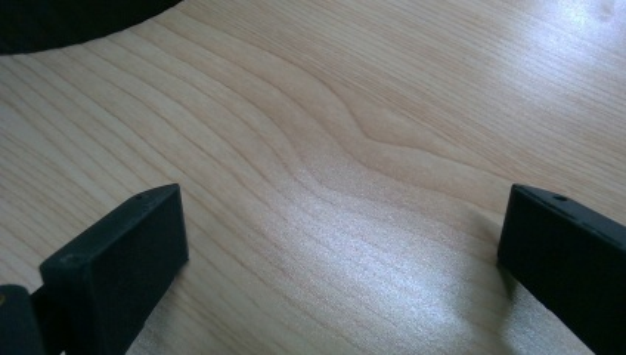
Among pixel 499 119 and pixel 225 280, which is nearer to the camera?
pixel 225 280

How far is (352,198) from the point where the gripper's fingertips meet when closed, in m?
0.007

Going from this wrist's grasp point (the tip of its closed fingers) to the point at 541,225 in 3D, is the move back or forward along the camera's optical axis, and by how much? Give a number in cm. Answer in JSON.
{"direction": "back", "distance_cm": 4.1}

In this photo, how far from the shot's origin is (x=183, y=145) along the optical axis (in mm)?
116

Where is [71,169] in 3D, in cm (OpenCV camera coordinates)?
(-8.5, -0.3, 11.2)

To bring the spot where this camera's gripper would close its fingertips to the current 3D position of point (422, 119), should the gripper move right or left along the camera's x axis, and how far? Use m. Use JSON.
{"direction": "right", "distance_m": 0.033}

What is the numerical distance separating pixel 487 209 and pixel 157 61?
13.9 centimetres

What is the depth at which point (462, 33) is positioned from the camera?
0.456 feet

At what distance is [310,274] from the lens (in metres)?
0.098

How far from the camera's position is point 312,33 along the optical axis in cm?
13.9

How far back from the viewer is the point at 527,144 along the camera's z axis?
0.116 m

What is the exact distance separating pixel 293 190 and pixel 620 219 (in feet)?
0.355

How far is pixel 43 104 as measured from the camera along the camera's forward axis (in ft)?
0.407

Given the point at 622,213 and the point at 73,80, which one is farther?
the point at 73,80

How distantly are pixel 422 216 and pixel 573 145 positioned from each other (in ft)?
0.212

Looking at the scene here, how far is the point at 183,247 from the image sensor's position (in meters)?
0.093

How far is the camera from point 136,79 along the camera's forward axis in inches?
5.08

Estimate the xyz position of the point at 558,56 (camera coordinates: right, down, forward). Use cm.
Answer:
(10.3, -5.0, 13.3)

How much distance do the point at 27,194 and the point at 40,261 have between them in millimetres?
26

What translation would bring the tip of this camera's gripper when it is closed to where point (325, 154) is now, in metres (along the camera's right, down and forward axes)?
(-0.004, -0.014, 0.002)

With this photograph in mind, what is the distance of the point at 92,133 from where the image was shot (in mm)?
118

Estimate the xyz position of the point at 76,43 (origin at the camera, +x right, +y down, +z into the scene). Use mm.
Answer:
(-102, -57, 137)

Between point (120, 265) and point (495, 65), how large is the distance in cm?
14.6

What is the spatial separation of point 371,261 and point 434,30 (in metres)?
0.105
